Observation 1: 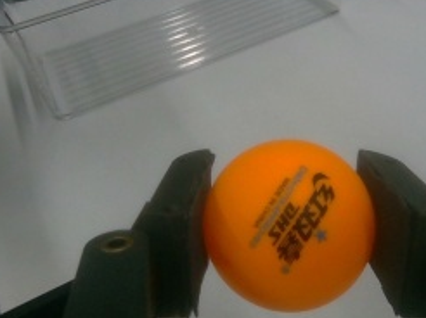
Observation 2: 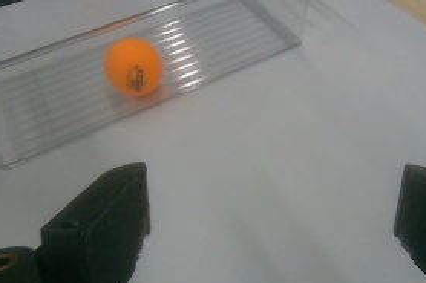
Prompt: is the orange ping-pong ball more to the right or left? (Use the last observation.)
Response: left

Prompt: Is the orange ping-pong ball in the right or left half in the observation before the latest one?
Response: right

